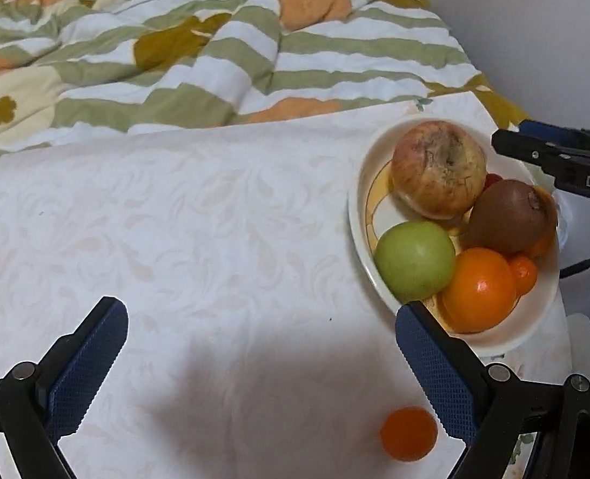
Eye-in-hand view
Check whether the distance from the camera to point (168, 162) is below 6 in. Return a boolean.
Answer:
False
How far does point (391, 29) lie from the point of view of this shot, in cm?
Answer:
Around 65.3 cm.
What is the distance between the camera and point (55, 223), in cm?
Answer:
Maybe 21.3 cm.
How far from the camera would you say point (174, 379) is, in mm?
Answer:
I'd estimate 187 mm.
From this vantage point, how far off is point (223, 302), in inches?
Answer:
8.3 in.
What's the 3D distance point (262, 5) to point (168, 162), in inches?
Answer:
The distance is about 21.1 in.
